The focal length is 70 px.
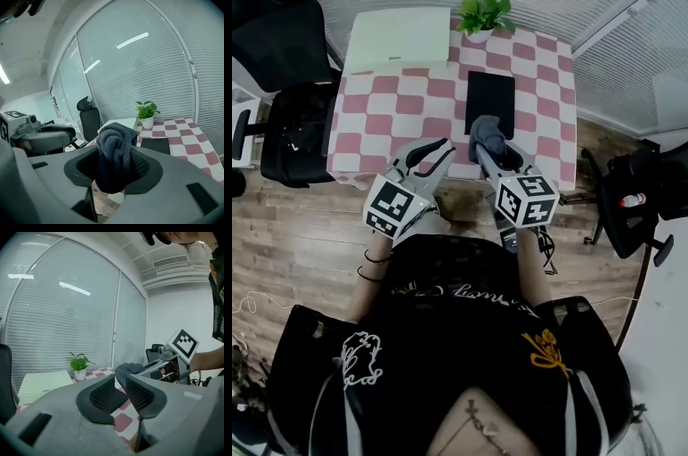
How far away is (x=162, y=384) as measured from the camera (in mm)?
59

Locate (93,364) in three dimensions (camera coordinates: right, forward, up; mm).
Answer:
(-201, 690, -212)

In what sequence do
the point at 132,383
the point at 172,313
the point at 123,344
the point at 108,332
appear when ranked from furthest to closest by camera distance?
the point at 172,313
the point at 123,344
the point at 108,332
the point at 132,383

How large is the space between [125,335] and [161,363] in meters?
0.92

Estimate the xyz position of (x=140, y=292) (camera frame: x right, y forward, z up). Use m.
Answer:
(0.655, 1.280, 1.263)

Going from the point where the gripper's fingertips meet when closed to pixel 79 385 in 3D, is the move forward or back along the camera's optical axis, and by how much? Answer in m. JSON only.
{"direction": "back", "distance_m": 0.037}

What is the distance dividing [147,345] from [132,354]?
595mm

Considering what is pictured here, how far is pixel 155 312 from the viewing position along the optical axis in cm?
138.3

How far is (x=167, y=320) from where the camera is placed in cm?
119.6

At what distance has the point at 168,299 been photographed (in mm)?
1161

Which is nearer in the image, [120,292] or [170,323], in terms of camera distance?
[120,292]

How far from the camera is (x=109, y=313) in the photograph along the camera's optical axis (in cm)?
79.0

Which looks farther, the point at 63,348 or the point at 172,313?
the point at 172,313

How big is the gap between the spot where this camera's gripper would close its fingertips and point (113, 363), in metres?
0.81

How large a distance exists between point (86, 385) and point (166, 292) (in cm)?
242.0

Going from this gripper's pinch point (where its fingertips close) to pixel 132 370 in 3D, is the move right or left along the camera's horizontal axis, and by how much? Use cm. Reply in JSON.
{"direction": "right", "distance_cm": 2.9}

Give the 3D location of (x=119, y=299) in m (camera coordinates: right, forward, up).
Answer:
(0.099, 0.871, 0.665)

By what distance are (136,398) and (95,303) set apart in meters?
0.82

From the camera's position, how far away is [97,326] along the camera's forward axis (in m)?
0.71

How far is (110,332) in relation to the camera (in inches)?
32.35

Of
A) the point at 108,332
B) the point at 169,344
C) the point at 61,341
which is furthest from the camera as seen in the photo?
the point at 108,332

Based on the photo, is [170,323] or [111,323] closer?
[111,323]

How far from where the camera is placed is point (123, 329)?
0.98 metres

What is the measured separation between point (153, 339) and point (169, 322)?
578mm

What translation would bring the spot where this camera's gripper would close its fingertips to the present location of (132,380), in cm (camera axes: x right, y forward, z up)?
(0.5, -2.1, -0.2)

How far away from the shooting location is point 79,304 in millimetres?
563

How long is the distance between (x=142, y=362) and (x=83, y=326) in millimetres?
1513
